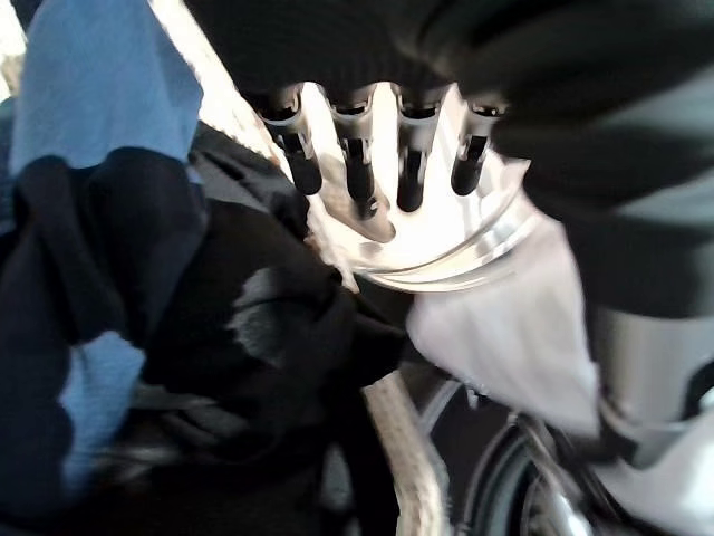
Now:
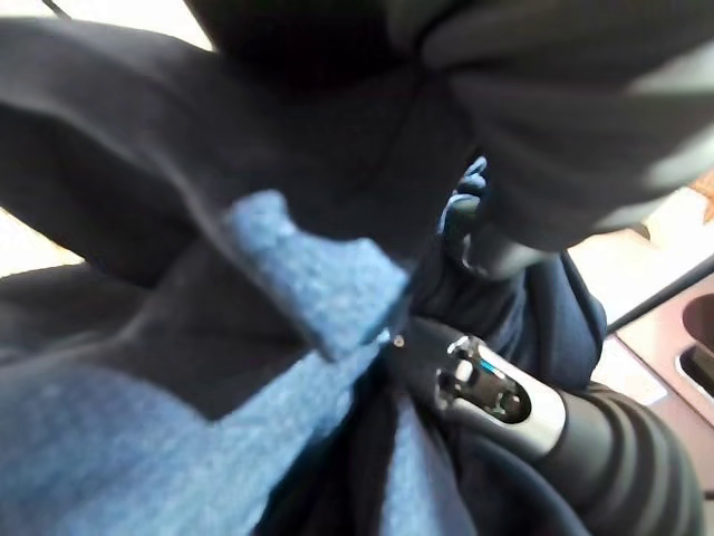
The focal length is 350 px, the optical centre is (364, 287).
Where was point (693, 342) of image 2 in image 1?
out of view
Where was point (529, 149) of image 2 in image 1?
on the gripper
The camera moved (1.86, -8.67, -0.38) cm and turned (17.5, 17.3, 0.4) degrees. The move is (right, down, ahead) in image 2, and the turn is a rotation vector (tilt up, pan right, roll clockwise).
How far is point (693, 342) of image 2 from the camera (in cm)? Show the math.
Same point in image 1: out of view, so can't triangulate
Depth by eye ≈ 26.8 cm
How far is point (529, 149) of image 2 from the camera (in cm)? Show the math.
Same point in image 1: it moves with the camera, so can't triangulate
Depth by eye ≈ 6.2 cm
